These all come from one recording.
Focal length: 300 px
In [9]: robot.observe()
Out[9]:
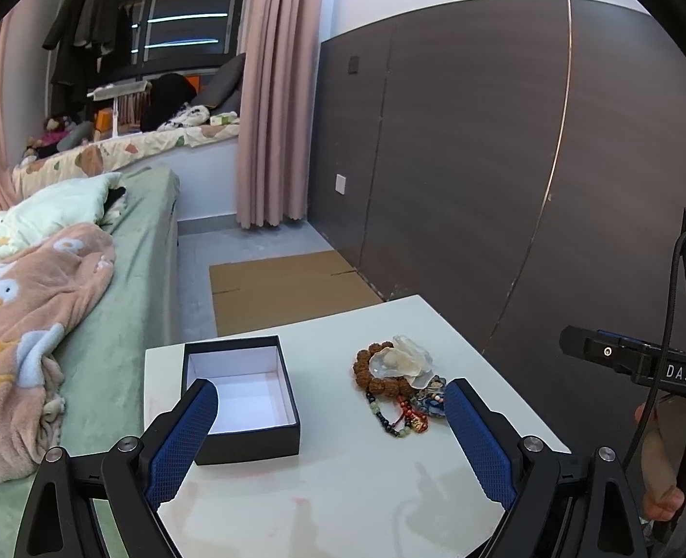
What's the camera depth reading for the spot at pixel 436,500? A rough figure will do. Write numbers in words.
two hundred seventeen millimetres
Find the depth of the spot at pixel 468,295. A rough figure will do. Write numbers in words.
eight hundred thirty-two millimetres
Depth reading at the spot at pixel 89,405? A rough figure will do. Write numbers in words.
two hundred thirty-five millimetres
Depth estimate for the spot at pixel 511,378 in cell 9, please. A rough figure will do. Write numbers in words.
seven hundred two millimetres
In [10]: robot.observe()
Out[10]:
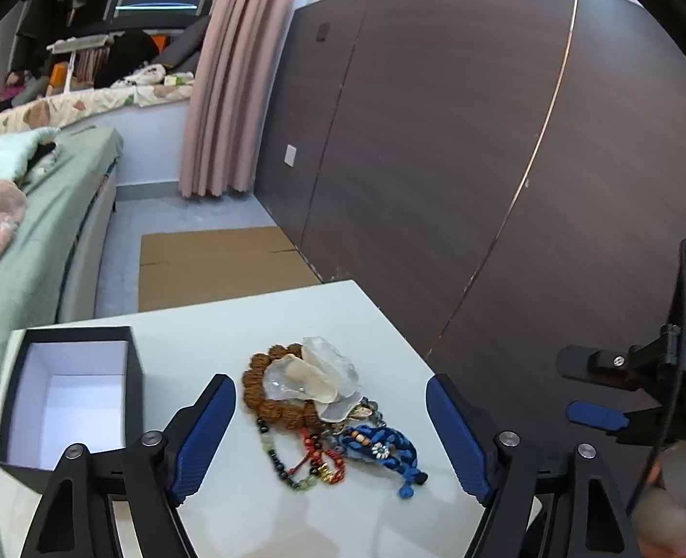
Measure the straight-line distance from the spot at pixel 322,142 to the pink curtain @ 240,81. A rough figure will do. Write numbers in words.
six hundred twenty-one millimetres
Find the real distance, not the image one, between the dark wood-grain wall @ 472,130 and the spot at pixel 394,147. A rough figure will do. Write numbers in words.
two hundred fifty-six millimetres
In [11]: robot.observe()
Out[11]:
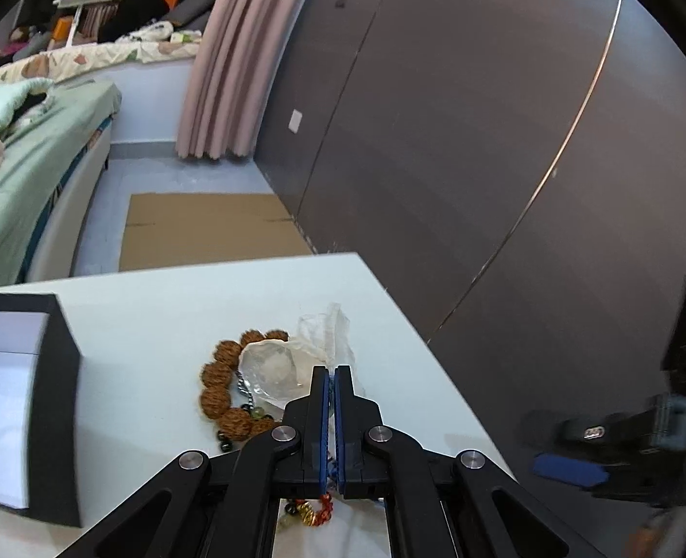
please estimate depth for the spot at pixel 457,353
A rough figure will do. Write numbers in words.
six hundred twenty millimetres
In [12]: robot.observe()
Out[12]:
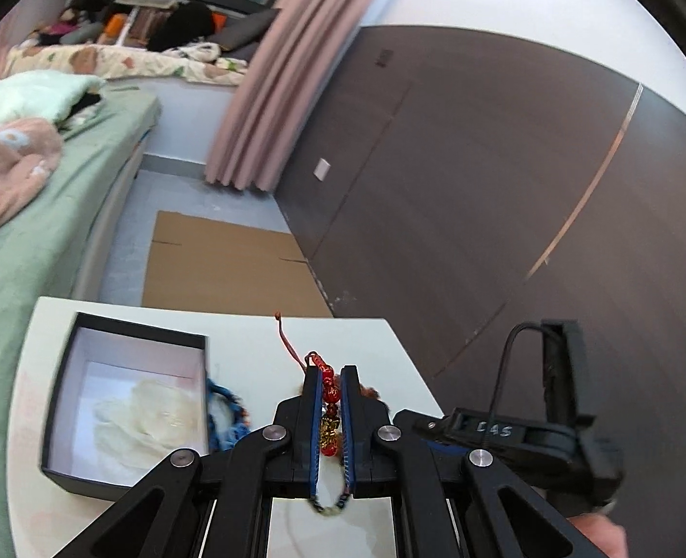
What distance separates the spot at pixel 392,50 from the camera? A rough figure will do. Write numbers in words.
one thousand twelve millimetres
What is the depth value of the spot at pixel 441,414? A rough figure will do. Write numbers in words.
three hundred twenty-eight millimetres
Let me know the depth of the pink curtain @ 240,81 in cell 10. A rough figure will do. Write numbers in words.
one thousand one hundred sixty-seven millimetres
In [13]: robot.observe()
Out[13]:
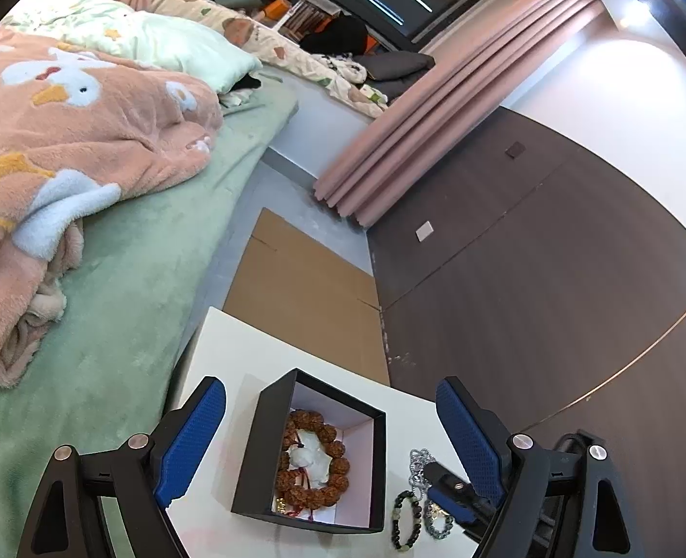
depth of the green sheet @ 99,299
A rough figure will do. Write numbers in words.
one hundred eighty-eight millimetres
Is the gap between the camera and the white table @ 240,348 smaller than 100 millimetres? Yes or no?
no
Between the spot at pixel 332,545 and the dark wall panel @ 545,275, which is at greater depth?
the dark wall panel @ 545,275
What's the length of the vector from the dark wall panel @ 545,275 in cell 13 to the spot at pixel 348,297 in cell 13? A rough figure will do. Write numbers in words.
eight hundred millimetres
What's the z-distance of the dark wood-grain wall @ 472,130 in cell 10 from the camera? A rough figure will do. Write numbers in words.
five hundred seventy millimetres
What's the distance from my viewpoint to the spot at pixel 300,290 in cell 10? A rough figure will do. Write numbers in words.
three hundred sixty-one millimetres
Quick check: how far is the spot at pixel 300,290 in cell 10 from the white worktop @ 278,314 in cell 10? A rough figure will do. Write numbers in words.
fifty-two millimetres
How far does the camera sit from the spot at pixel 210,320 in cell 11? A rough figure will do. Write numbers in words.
two hundred three millimetres
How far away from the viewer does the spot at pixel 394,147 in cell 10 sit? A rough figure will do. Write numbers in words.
seven hundred seventy-six millimetres
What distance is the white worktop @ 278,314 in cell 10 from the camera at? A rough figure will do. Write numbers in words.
three hundred eighteen millimetres
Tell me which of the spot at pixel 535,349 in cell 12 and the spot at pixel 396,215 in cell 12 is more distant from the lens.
the spot at pixel 396,215 in cell 12
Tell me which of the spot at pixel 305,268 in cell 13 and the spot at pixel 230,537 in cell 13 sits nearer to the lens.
the spot at pixel 230,537 in cell 13
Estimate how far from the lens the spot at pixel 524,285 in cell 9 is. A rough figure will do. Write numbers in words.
six hundred fifty-five millimetres
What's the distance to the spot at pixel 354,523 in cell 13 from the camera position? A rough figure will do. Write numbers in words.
one hundred eighty-six millimetres
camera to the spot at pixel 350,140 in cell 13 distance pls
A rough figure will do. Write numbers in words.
one thousand five hundred twenty-nine millimetres
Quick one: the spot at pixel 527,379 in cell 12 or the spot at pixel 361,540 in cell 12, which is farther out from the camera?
the spot at pixel 527,379 in cell 12
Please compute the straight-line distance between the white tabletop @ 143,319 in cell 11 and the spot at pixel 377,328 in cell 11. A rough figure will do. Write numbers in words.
one hundred ninety-two millimetres
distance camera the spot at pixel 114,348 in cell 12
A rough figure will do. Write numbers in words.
one hundred seventy millimetres
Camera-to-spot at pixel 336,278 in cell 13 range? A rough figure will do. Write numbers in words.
one thousand three hundred twenty-three millimetres
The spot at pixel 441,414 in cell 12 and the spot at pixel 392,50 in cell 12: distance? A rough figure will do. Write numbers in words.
one thousand three hundred fifty-seven millimetres
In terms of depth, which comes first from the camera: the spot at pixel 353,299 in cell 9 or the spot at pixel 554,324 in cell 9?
the spot at pixel 554,324 in cell 9
